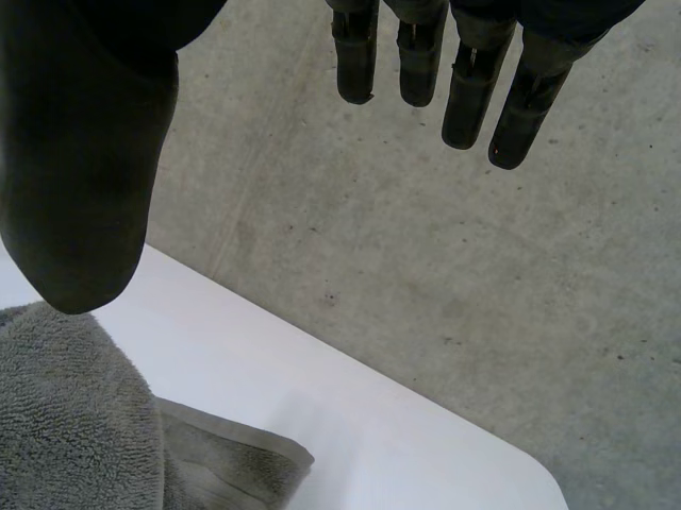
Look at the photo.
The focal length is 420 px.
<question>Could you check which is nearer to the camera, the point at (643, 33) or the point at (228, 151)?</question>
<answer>The closer one is the point at (643, 33).</answer>
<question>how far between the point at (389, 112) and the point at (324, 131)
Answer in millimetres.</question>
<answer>Looks like 106 mm.</answer>
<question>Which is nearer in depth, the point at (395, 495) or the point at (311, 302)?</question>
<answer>Looks like the point at (395, 495).</answer>
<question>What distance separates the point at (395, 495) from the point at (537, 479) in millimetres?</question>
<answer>About 272 mm.</answer>
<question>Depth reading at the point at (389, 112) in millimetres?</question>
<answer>Roughly 635 mm.</answer>
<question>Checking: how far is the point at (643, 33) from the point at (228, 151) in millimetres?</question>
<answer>Estimated: 615 mm.</answer>
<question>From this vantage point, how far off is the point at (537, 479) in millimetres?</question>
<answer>The point at (537, 479) sits about 624 mm away.</answer>
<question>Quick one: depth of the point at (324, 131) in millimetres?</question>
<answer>It's about 662 mm away.</answer>
